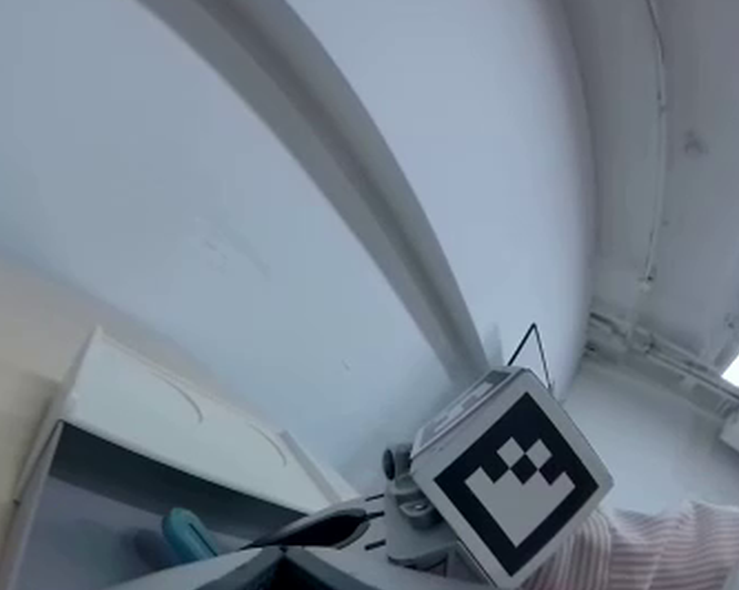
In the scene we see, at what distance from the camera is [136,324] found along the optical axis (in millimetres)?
657

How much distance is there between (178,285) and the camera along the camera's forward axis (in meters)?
0.738

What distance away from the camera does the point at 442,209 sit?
1.136 metres

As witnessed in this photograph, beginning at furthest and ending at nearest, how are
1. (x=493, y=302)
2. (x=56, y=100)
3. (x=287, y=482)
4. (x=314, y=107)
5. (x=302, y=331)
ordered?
(x=493, y=302), (x=302, y=331), (x=314, y=107), (x=56, y=100), (x=287, y=482)

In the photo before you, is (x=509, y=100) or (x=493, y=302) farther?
(x=493, y=302)

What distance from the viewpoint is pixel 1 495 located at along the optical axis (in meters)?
0.090

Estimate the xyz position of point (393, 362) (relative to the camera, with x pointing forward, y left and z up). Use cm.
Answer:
(143.6, -11.0, -28.5)

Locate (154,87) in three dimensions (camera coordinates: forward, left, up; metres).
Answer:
(0.608, 0.429, 0.482)

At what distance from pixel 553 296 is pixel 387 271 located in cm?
154.1

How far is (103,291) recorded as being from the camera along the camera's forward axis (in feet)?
1.996

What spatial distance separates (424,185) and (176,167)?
2.265 ft

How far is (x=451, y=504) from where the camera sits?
0.354 feet

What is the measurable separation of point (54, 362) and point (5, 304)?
0.140 metres

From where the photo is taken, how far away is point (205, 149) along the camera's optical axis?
722mm

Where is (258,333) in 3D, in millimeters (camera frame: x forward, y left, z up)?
(934, 320, -106)

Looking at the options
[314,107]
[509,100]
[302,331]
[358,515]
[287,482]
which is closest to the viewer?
[358,515]

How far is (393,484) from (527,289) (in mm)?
1897

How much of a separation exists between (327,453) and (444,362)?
788 mm

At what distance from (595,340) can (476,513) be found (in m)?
4.333

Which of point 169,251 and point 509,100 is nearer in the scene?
point 169,251

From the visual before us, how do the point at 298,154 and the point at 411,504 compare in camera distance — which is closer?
the point at 411,504

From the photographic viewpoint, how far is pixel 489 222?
1.380 meters

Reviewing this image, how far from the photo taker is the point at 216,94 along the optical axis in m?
0.710
